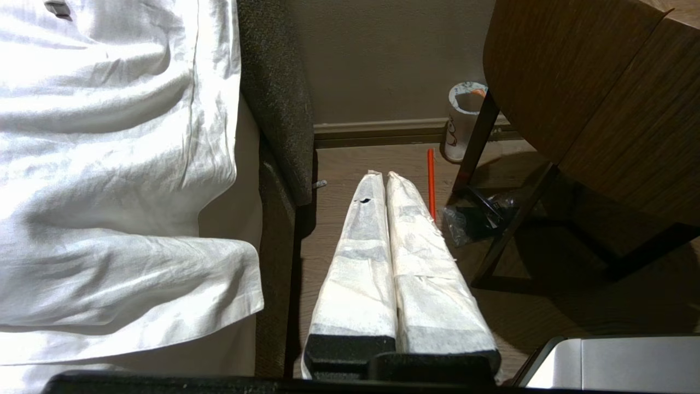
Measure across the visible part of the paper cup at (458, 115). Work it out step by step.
Real size ≈ 20.6 cm
Opposite edges: (445, 156), (471, 81)
Apparent size = √((471 − 445)² + (156 − 81)²) = 79 px
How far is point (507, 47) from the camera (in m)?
0.361
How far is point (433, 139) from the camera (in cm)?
97.6
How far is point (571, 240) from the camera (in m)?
0.793
